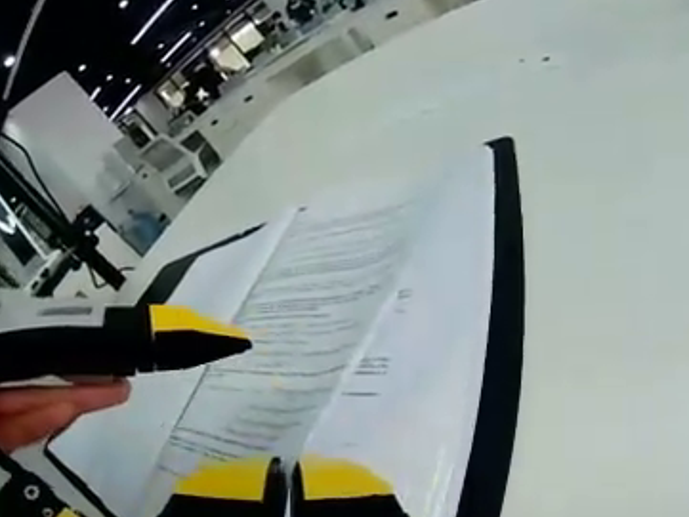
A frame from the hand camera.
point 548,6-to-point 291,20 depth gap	451.6 cm.
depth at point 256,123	262.2 cm.
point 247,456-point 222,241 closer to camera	Point 247,456.
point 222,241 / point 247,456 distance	33.4 cm.
